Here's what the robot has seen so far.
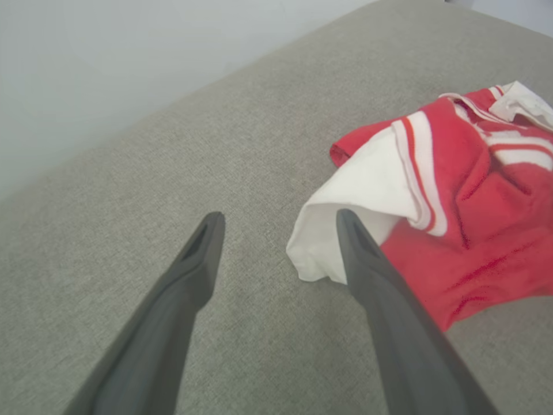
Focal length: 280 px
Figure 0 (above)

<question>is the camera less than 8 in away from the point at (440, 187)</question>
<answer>yes</answer>
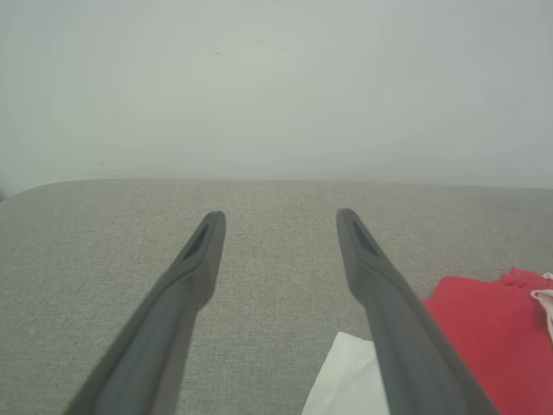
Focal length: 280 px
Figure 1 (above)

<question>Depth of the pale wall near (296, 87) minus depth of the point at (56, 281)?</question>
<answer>10.4 in</answer>
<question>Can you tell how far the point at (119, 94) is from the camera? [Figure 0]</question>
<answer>17.3 in</answer>
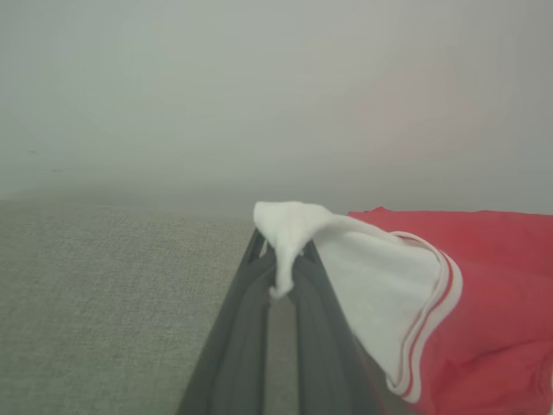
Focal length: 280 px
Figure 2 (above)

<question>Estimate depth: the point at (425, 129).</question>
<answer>14.0 in</answer>
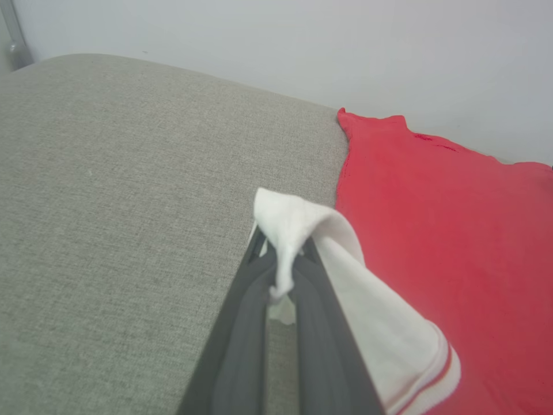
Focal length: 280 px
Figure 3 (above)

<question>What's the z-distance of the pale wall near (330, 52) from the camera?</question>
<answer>20.3 in</answer>
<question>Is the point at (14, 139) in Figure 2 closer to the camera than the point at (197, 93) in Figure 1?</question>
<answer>yes</answer>
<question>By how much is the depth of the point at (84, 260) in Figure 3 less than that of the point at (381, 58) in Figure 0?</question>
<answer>6.1 in</answer>
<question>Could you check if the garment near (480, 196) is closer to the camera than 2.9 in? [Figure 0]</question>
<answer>no</answer>
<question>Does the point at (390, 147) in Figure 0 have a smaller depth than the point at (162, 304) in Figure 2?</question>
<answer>yes</answer>
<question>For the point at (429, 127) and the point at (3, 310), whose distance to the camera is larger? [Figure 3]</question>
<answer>the point at (429, 127)</answer>
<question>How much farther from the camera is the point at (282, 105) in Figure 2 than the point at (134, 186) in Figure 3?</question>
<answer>5.0 in</answer>
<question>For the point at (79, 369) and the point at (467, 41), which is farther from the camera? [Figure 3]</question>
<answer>the point at (467, 41)</answer>
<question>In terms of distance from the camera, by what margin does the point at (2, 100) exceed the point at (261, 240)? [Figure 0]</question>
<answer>5.8 in</answer>
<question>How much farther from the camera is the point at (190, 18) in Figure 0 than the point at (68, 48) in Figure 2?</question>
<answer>4.6 in</answer>
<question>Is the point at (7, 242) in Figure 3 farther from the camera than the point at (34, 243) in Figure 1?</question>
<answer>no</answer>
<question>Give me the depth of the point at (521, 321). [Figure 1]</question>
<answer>7.4 in</answer>
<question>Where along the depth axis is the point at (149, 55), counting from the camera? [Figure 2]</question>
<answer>12.5 in</answer>
